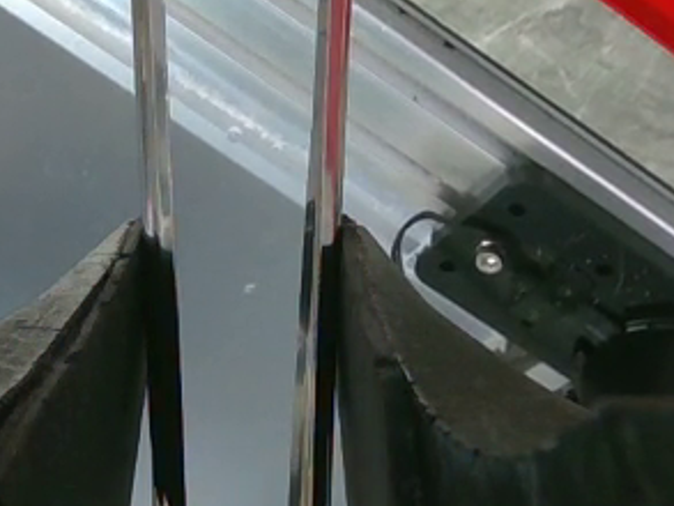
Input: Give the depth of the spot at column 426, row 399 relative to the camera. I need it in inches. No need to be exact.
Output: 3 inches
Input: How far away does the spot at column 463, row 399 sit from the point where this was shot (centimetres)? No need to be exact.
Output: 8 centimetres
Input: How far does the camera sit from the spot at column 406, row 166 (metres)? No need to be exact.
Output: 0.34 metres
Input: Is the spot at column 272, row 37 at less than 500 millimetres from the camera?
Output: Yep
